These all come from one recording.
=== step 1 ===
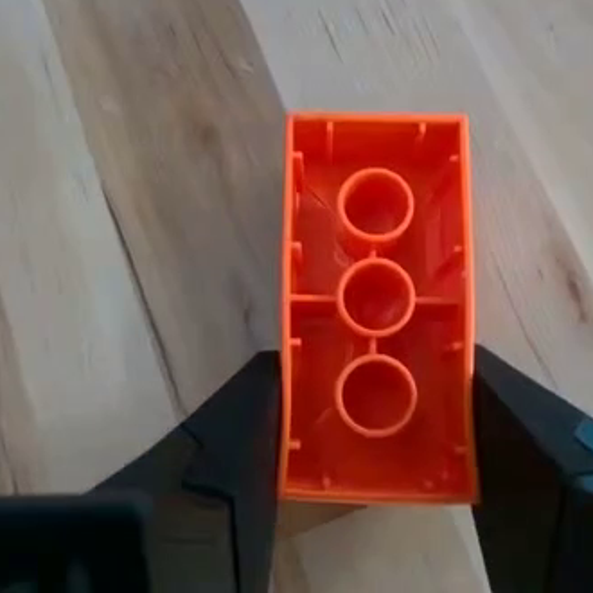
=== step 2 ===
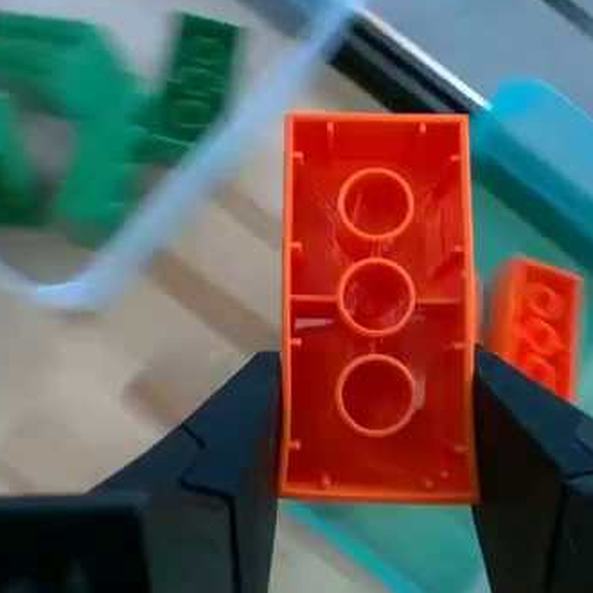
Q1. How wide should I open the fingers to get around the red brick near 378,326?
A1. 3.1cm.

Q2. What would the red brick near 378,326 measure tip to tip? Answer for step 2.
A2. 6.4cm.

